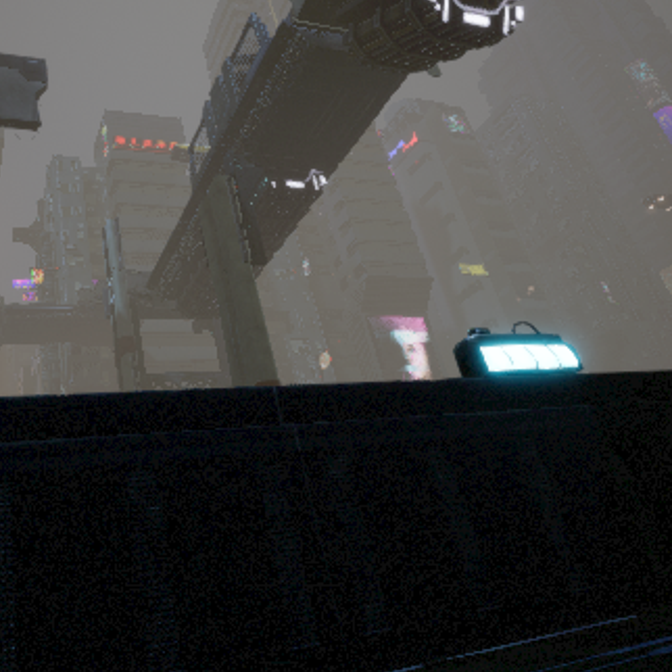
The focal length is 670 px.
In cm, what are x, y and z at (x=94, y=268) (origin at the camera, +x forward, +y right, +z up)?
(6495, -2474, 709)

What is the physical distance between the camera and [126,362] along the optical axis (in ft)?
116

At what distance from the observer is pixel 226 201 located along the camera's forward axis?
23.2m

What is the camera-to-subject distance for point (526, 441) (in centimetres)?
599

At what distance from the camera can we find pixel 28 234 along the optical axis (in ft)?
228

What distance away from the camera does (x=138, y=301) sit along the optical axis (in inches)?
1617

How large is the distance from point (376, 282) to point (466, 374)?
235 feet

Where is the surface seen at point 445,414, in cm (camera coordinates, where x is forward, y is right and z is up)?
(569, 83, -60)

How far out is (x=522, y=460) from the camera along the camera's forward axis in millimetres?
5875

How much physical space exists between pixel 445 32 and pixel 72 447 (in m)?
17.9

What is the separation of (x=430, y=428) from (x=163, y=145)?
2874 inches

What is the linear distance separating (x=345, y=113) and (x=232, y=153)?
4529 millimetres

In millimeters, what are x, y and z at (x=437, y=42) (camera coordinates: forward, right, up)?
(19157, 2726, 8306)

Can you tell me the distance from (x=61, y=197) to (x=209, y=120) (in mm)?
43714

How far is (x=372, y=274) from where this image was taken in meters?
77.0

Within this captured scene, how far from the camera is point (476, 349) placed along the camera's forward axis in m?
6.44

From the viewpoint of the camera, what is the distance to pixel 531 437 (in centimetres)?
604
